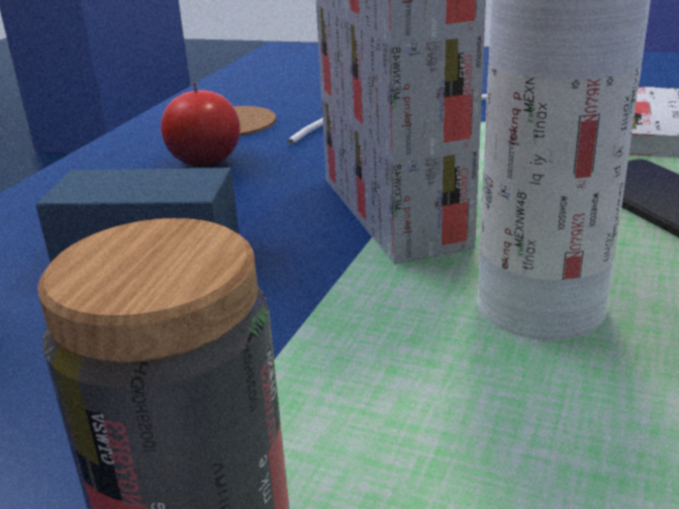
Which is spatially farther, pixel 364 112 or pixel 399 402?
pixel 364 112

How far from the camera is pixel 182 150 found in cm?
67.5

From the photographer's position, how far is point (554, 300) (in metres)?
0.42

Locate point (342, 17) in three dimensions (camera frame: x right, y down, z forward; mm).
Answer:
(2, -166, 533)

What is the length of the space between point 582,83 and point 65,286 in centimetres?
26.3

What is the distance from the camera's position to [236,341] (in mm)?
215

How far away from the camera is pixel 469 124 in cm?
49.1

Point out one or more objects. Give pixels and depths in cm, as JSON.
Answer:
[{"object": "jar", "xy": [165, 369], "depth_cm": 20.3}]

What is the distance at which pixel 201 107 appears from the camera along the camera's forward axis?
666mm

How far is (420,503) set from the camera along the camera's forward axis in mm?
332

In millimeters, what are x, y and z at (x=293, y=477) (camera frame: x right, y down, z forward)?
(-21, 102, 349)

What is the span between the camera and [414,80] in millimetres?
466

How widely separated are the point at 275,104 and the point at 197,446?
693mm

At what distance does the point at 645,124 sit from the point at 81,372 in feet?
2.01

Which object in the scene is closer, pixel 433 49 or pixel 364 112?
pixel 433 49

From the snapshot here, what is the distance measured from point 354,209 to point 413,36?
0.560ft

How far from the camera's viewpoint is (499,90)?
0.39 m

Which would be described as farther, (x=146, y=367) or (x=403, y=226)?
(x=403, y=226)
